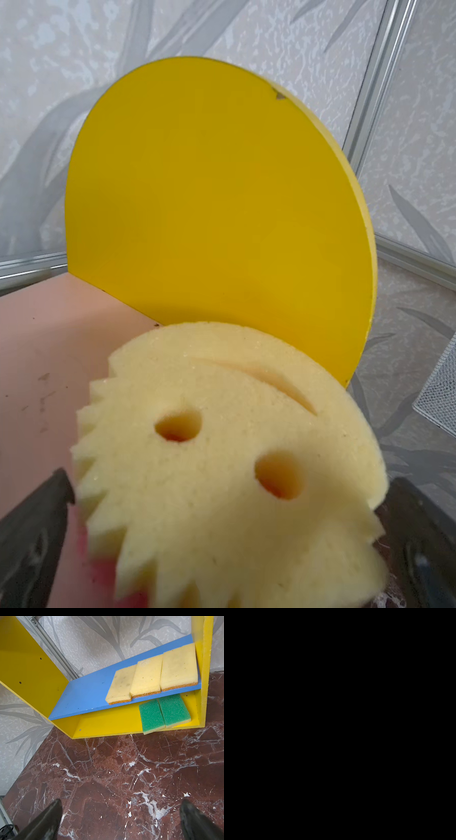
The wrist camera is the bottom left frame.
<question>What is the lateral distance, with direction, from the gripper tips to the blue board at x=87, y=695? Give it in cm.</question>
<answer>10.4 to the left</answer>
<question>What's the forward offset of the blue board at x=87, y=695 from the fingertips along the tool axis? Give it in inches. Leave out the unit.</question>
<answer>15.2</answer>
